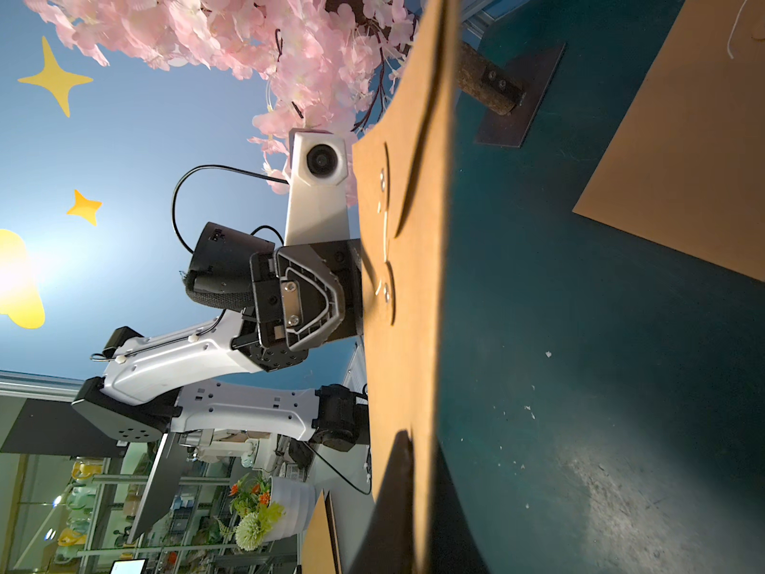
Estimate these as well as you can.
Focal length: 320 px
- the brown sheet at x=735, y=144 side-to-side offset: 250 mm right
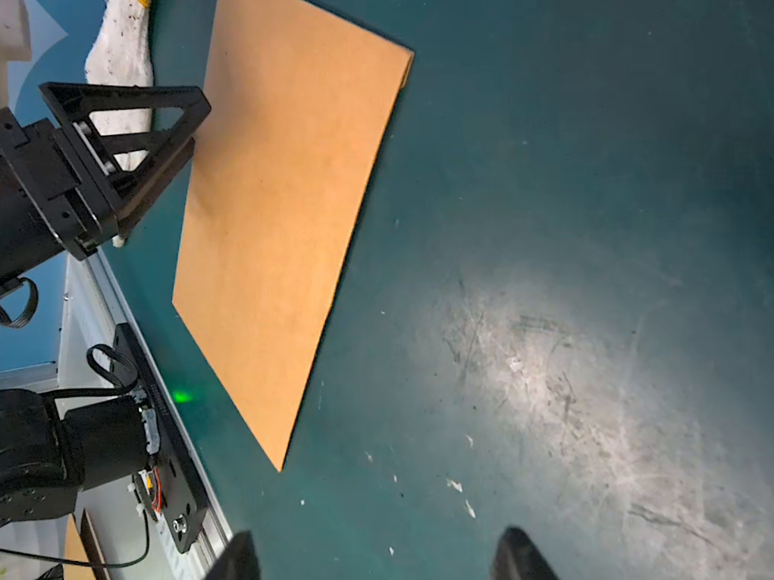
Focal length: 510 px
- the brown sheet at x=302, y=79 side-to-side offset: 36 mm left
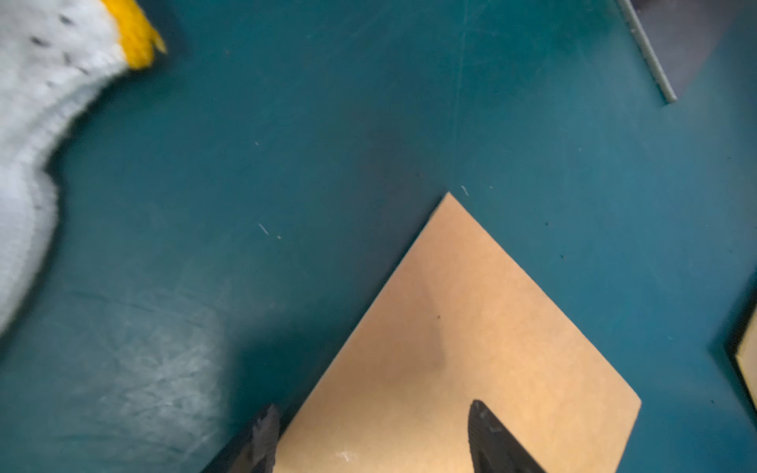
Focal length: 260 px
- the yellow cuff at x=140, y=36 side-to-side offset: 68 mm left
